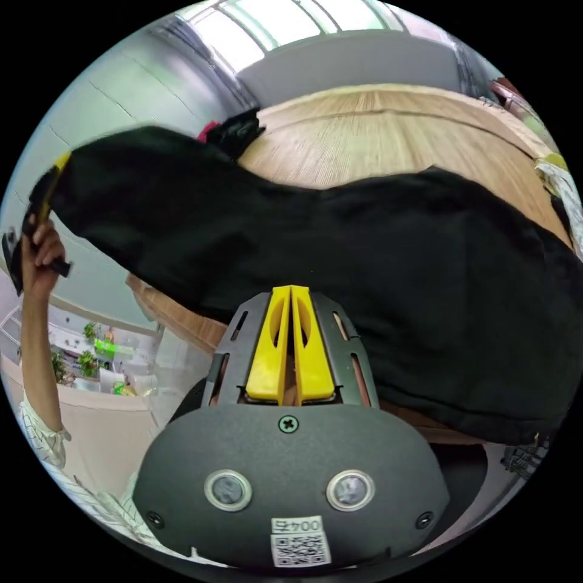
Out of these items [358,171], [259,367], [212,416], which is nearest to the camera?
[212,416]

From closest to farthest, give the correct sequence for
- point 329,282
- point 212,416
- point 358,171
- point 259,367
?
1. point 212,416
2. point 259,367
3. point 329,282
4. point 358,171

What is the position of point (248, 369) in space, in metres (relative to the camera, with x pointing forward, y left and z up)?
(0.066, 0.018, -0.031)

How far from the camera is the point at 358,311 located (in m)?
0.15

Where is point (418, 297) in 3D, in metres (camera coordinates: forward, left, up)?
(0.132, -0.118, -0.001)

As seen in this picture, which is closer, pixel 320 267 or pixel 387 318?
pixel 387 318

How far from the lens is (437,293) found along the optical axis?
124 mm

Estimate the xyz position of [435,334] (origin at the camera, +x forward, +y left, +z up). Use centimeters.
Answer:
(11.4, -12.7, -3.4)

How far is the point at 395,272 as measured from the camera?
0.490 feet

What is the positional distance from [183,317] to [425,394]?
0.40 m

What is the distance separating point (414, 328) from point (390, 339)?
0.03 meters

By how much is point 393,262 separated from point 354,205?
0.312 feet

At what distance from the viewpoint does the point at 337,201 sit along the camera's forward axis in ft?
0.67

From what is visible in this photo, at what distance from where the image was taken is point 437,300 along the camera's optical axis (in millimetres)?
123

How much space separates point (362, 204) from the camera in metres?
0.19

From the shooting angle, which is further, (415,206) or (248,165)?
(248,165)

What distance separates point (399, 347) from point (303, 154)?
1.569 feet

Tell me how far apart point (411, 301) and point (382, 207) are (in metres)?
0.13

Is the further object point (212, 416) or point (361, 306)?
point (361, 306)

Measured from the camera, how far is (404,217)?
164 mm

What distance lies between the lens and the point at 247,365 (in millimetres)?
68

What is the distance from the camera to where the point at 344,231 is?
0.630ft
